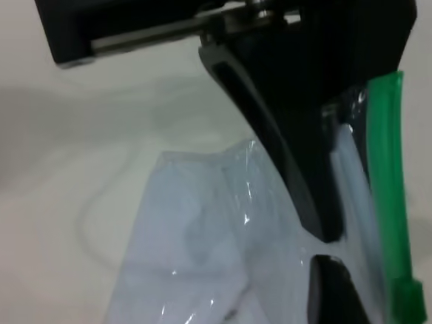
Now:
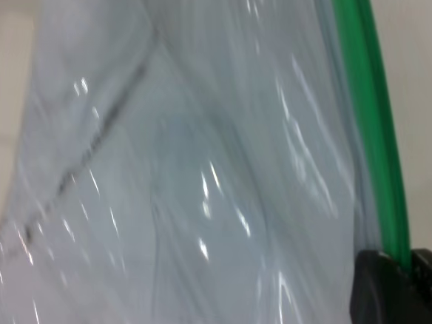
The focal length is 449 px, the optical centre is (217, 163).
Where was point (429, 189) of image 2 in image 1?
out of view
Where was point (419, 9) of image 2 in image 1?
out of view
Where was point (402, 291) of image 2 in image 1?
on the gripper
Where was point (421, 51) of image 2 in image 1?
out of view
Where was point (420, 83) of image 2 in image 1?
out of view
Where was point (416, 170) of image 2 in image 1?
out of view
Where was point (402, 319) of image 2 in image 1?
on the gripper
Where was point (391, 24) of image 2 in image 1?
out of view
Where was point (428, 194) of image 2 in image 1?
out of view
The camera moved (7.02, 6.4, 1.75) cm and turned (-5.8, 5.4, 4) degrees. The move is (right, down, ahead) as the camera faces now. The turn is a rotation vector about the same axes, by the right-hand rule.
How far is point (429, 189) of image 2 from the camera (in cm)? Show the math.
In image 1: out of view, so can't triangulate
Depth by eye ≈ 23.2 cm
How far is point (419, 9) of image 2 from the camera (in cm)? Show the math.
In image 1: out of view, so can't triangulate
Depth by eye ≈ 28.5 cm
